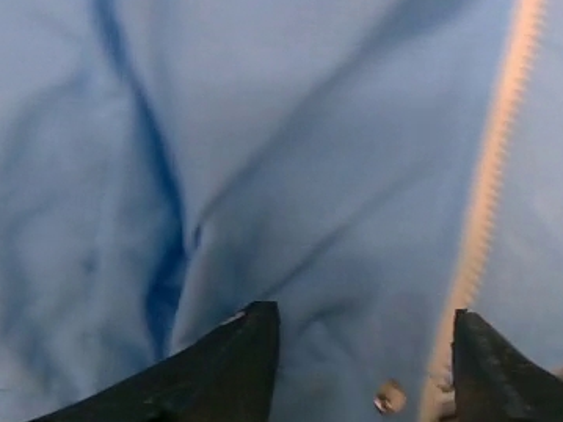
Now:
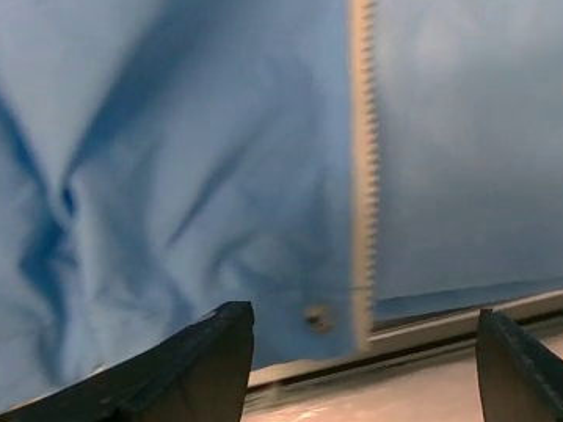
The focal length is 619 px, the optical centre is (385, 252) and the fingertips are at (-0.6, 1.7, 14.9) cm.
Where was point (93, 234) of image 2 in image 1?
[207, 272]
